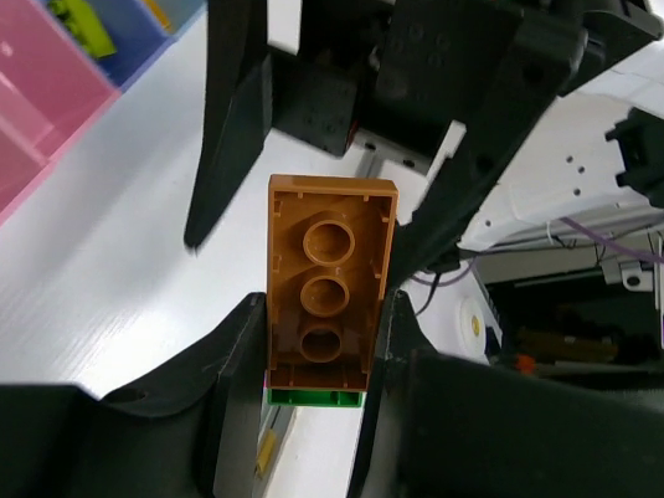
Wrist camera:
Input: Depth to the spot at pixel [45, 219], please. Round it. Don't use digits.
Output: thirty-two centimetres
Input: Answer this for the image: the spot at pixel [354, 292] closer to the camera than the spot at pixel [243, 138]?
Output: yes
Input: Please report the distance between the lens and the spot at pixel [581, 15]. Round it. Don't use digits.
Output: twenty-four centimetres
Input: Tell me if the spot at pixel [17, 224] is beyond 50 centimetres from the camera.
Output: no
